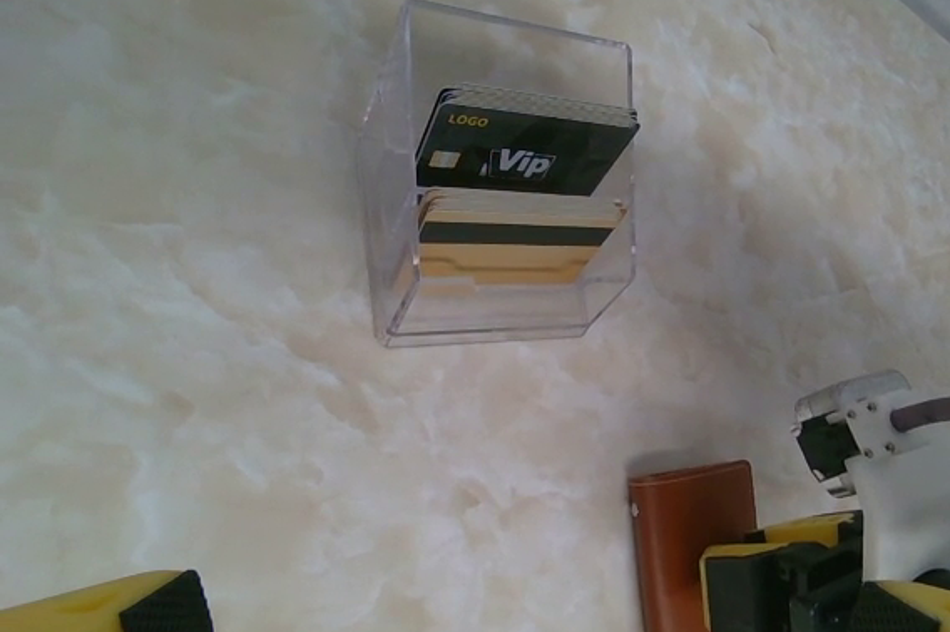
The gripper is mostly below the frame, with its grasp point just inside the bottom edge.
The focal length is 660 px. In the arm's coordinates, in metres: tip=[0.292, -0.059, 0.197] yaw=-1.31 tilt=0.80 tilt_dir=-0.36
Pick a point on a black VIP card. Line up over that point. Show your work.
Black VIP card: at (474, 146)
Going straight down, the gripper lands at: (281, 526)
Offset right in the picture ≈ 0.051 m
Offset up in the picture ≈ 0.145 m
Picture right, in the arm's axes = (cos(yaw), sin(yaw)) = (cos(-1.31), sin(-1.31)) = (0.258, -0.966)
Picture up, in the arm's axes = (-sin(yaw), cos(yaw)) = (0.966, 0.258)
Move = offset right * picture right + offset up * picture up = 0.051 * (0.258, -0.966) + 0.145 * (0.966, 0.258) = (0.153, -0.012) m
New position = tip + move = (0.292, -0.059) + (0.153, -0.012) = (0.445, -0.071) m
Length of the move = sqrt(0.153^2 + (-0.012)^2) = 0.153 m
Lined up already (within 0.02 m)? 0.153 >= 0.02, so no
